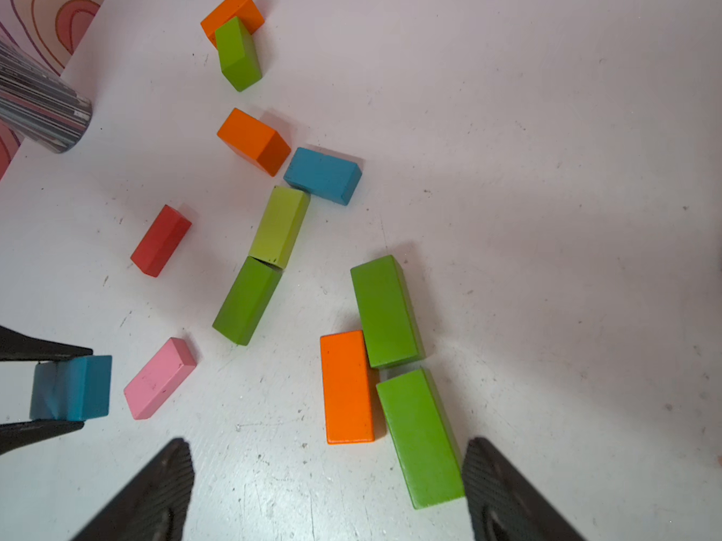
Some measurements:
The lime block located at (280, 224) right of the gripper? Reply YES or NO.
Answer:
NO
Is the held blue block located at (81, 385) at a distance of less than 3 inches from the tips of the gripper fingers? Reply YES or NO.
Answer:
NO
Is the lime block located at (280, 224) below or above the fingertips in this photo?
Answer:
The lime block located at (280, 224) appears above the fingertips in the photo.
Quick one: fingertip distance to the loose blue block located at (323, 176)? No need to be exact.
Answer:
About 9 inches straight-line.
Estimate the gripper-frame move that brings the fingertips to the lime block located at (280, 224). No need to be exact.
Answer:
Measured from the fingertips in the gripper frame, the lime block located at (280, 224) lies 2 inches to the left, 1 inch down and 8 inches forward.
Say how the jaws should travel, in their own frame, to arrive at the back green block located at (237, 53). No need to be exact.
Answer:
Measured from the fingertips in the end effector's frame, the back green block located at (237, 53) lies 4 inches to the left, 4 inches up and 13 inches forward.
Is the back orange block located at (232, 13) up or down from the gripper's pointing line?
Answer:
In the gripper frame, pointing straight at the back orange block located at (232, 13) requires the gripper to move up.
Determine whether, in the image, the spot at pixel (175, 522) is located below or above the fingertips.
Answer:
The spot at pixel (175, 522) appears below the fingertips in the image.
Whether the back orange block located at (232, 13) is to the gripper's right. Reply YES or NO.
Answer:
NO
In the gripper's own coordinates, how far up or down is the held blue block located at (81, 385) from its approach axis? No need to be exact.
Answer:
For the arm to point straight at the held blue block located at (81, 385), its up/down shift in the gripper frame is 2 inches down.
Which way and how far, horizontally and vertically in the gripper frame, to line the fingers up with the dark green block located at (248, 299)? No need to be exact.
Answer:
To center the dark green block located at (248, 299) on the tool axis, the gripper moves 3 inches to the left and 3 inches down.
